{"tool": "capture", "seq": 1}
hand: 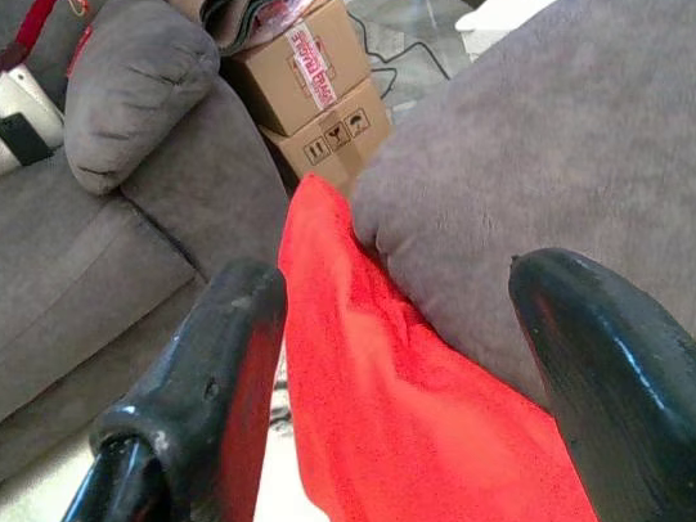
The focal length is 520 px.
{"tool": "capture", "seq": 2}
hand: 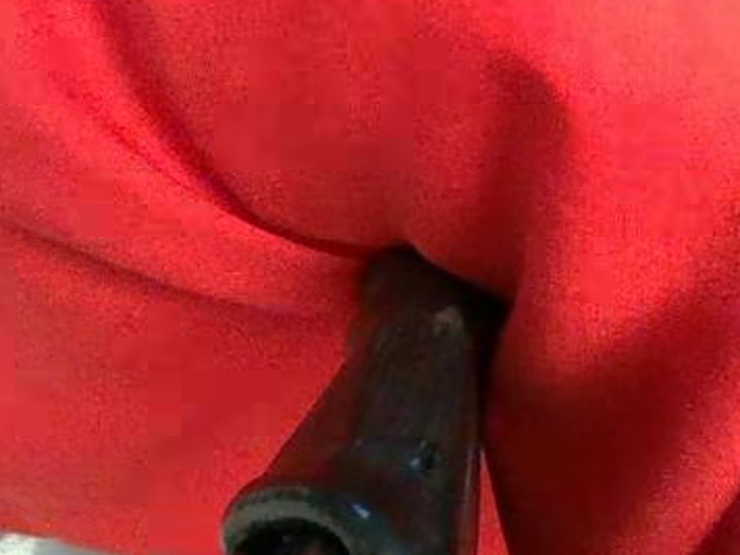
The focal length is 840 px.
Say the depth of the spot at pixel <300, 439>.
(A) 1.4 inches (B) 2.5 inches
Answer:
B
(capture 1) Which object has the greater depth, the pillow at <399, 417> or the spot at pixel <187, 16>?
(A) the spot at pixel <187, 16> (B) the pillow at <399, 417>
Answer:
A
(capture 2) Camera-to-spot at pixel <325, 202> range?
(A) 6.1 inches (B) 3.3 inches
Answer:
B
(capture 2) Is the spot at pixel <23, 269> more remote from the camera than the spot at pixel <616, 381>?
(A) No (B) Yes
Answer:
B
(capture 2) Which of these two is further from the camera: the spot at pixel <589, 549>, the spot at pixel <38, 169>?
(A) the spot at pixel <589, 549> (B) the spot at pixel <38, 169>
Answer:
B
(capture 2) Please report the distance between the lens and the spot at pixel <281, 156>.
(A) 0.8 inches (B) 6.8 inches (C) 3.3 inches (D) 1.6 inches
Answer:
C
